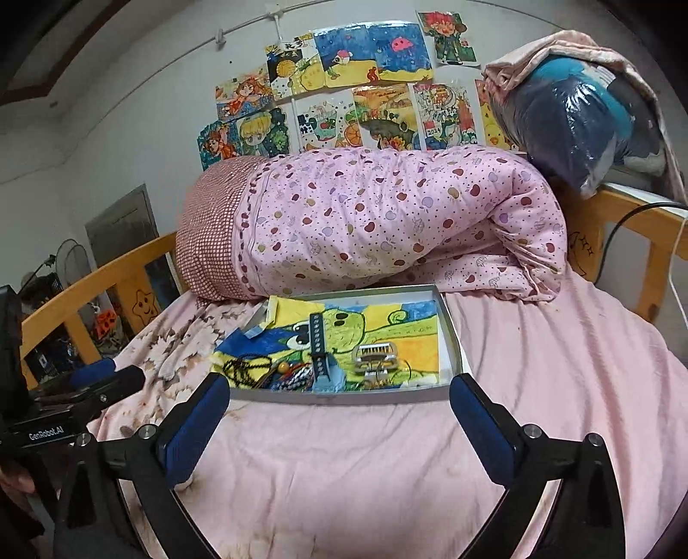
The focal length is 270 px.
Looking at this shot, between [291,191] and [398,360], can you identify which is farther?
[291,191]

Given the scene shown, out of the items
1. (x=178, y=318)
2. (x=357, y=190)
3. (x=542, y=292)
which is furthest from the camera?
(x=178, y=318)

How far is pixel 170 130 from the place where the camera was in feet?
3.335

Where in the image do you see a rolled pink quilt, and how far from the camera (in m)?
(387,215), 0.427 m

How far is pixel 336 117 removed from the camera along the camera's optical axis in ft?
3.160

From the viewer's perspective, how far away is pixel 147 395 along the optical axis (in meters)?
0.351

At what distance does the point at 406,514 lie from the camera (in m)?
0.171

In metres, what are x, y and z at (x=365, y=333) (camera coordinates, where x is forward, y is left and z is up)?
(0.436, -0.043, -0.057)

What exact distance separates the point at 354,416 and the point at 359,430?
0.88 inches

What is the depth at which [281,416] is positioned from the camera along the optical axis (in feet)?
1.015

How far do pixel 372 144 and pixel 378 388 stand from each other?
1.052m

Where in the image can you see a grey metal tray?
(452, 336)

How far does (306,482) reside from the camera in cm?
22.2

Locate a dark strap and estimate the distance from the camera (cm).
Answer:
(320, 348), 30.8 cm

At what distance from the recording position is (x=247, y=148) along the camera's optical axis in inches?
41.62

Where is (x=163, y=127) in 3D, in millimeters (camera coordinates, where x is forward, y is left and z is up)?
(1009, 999, 974)

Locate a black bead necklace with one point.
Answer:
[245, 368]

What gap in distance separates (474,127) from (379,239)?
0.983 m

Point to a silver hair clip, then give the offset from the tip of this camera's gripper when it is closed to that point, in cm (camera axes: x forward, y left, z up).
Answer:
(376, 355), offset (19.4, -4.6, -3.3)

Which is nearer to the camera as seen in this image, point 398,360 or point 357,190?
point 398,360

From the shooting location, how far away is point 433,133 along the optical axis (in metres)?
0.947

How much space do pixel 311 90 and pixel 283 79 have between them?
0.511 feet
